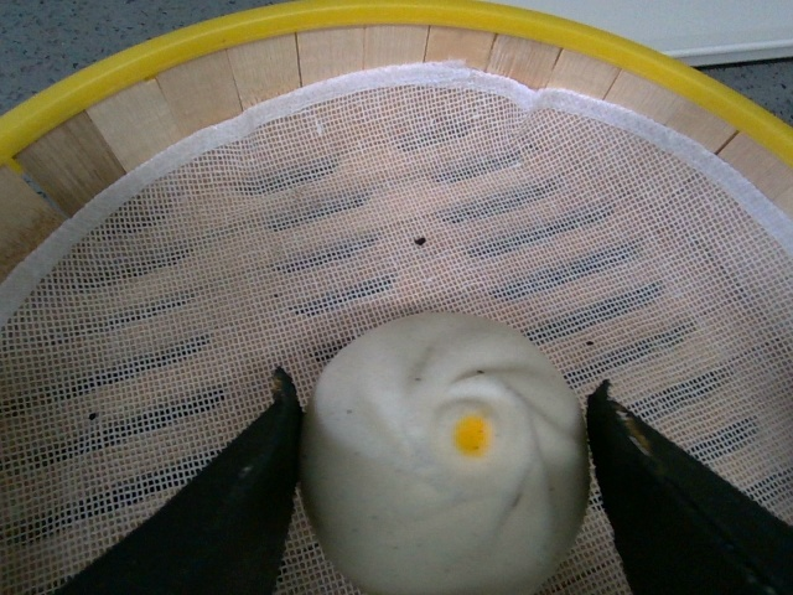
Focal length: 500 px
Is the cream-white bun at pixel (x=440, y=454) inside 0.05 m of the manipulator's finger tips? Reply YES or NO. YES
